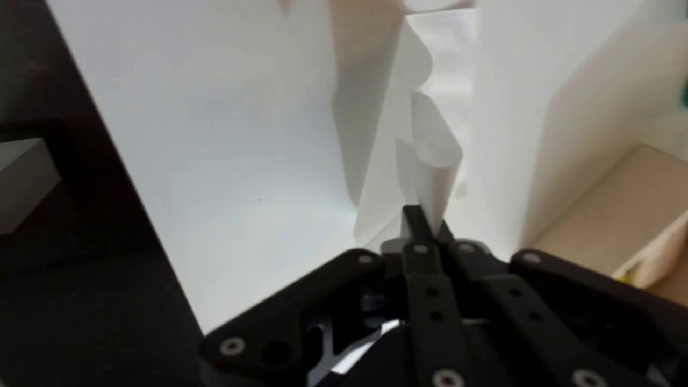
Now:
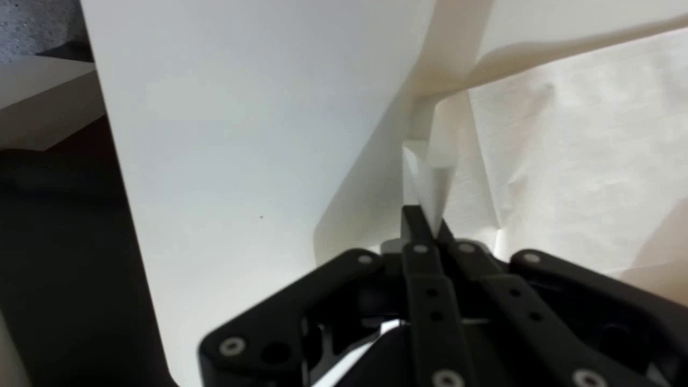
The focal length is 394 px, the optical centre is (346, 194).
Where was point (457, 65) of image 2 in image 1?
[375, 44]
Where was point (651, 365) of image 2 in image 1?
on the gripper
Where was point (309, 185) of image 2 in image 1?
[291, 164]
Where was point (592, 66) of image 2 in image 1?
[467, 21]
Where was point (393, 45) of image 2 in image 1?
[326, 41]
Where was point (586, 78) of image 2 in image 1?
[466, 30]
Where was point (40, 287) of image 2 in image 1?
[51, 357]
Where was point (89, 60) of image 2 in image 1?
[27, 134]
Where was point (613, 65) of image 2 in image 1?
[480, 17]
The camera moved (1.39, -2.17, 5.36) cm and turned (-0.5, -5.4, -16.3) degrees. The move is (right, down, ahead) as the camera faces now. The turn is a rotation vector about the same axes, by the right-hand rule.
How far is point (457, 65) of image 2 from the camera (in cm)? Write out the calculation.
In image 1: (375, 44)
Lens distortion: small
With the camera's turn undone = (375, 44) rotated by (0.5, 5.4, 16.3) degrees = (455, 57)
Parallax in y = 57 − 65 = -8 px, too small to triangulate
Depth by eye ≈ 16.0 cm
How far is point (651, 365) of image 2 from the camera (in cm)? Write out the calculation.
In image 1: it moves with the camera, so can't triangulate
Depth by eye ≈ 9.2 cm
